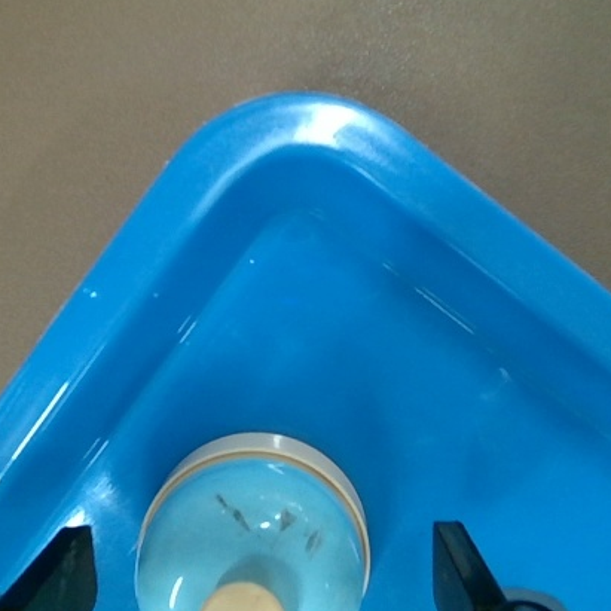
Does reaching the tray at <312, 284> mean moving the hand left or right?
Right, I think.

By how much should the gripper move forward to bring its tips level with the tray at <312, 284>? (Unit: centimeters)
0.8 cm in the pointing direction.

